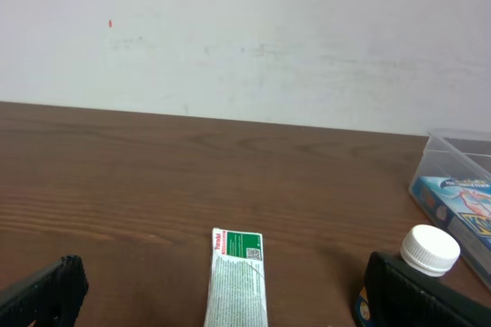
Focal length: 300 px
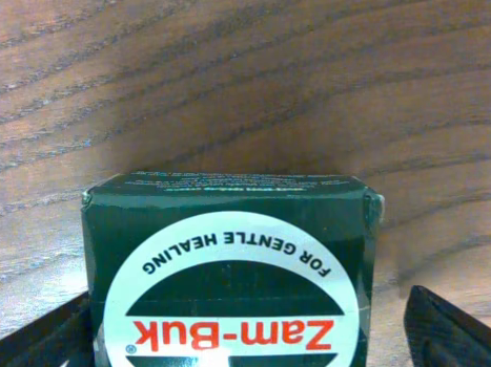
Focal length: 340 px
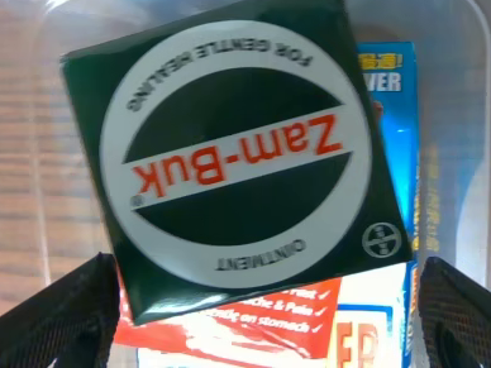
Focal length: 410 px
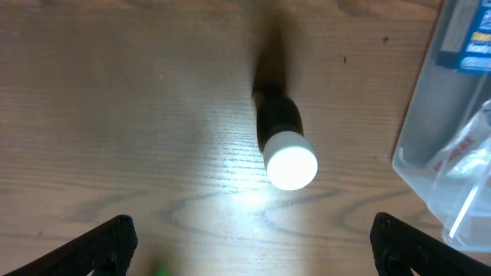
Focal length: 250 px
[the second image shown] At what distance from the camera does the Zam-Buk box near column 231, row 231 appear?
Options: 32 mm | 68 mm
68 mm
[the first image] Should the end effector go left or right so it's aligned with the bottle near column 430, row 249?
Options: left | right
right
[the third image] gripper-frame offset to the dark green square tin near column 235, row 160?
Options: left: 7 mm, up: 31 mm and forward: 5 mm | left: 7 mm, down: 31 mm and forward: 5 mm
left: 7 mm, up: 31 mm and forward: 5 mm
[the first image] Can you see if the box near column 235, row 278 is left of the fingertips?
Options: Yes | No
No
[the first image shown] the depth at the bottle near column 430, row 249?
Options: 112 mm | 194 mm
194 mm
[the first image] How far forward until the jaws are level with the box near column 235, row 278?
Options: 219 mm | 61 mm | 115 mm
115 mm
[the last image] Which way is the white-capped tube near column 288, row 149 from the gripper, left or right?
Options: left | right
right
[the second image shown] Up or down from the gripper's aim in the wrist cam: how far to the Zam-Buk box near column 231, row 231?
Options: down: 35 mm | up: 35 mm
up: 35 mm
